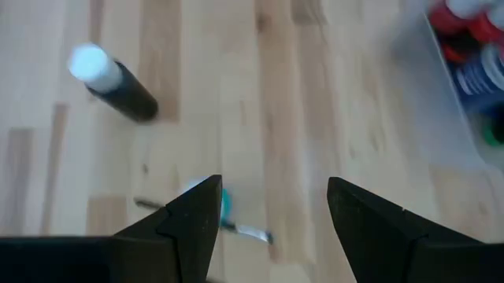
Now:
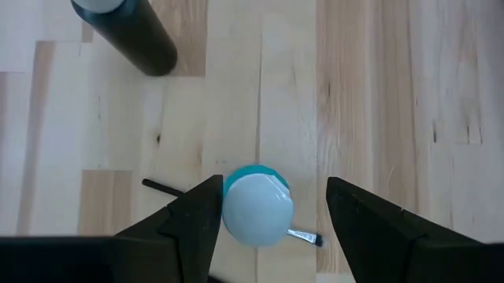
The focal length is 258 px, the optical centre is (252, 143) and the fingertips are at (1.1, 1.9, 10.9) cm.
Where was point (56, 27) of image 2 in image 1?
[69, 94]
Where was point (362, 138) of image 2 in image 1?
[298, 156]
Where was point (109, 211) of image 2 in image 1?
[109, 227]
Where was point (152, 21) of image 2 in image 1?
[138, 89]
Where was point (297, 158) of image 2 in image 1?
[250, 174]
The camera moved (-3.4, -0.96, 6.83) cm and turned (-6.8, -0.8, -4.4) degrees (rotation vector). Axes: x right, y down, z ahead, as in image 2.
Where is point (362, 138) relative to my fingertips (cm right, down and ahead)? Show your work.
Match in image 1: (298, 156)
Lens distortion: small
Without the rotation = (298, 156) rotated by (6.8, 0.8, 4.4) degrees = (302, 129)
Parallax in x = 302 - 362 = -60 px
Pixels from centre = 302 - 252 = 50 px
Depth = (focal length * move right - pixels from centre * move ahead) / parallax = (258 * (-3.4) - 50 * 6.83) / (-60) = (-877.2 - 341.5) / (-60) = -1218.7 / (-60) = 20.3 cm
Right of the camera = (x - centre x) * depth / focal length = (362 - 252) * 20.3 / 258 = 8.7 cm
Down from the camera = (y - centre y) * depth / focal length = (138 - 143) * 20.3 / 258 = -0.4 cm
From the fingertips = (right, down, depth) - fingertips = (8.7, -0.4, 20.3) - (1.1, 1.9, 10.9) = (7.6, -2.3, 9.4) cm
Between the fingers? no
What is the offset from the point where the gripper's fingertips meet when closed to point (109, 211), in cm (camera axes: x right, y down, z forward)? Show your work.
Match in image 1: (109, 227)
Lens distortion: small
Without the rotation = (109, 227) rotated by (6.8, 0.8, 4.4) degrees = (113, 183)
Parallax in y = 183 - 211 = -28 px
Pixels from centre = 183 - 143 = 40 px
Depth = (focal length * move down - pixels from centre * move ahead) / parallax = (258 * (-0.96) - 40 * 6.83) / (-28) = (-247.68 - 273.2) / (-28) = -520.88 / (-28) = 18.6 cm
Right of the camera ~ -10.5 cm
Down from the camera ~ 5.0 cm
From the fingertips = (right, down, depth) - fingertips = (-10.5, 5.0, 18.6) - (1.1, 1.9, 10.9) = (-11.6, 3.1, 7.7) cm
Between the fingers? no
